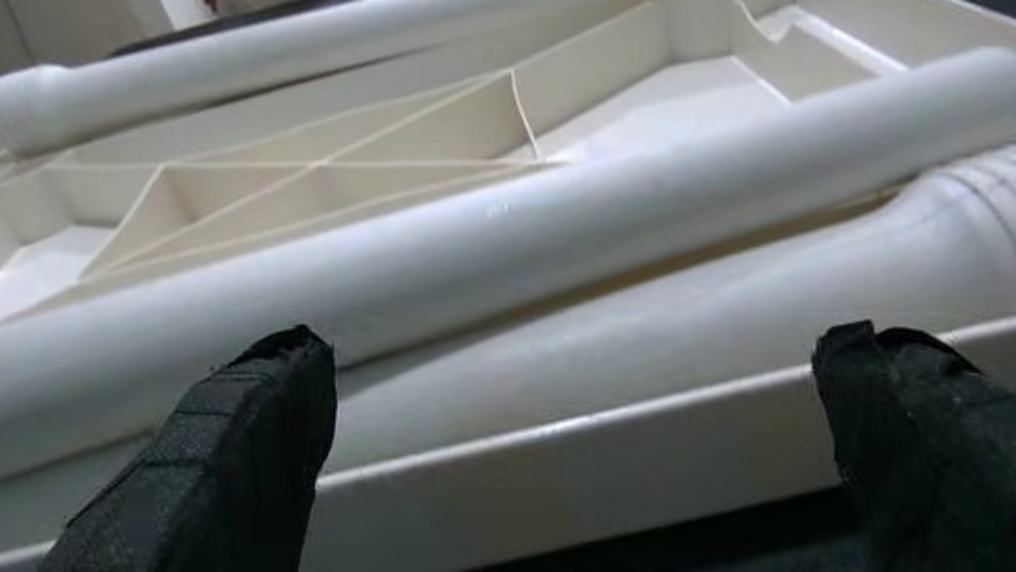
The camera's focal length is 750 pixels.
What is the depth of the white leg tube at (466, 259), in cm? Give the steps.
Physical size ~ 2.6 cm
Opposite edges: (447, 200), (486, 317)
Apparent size = sqrt((486 - 447)**2 + (317 - 200)**2) = 123 px
Distance = focal length * physical size / apparent size = 750 * 2.6 / 123 = 15.9 cm
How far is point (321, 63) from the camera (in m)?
0.364
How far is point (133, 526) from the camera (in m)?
0.063
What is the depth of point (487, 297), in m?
0.153
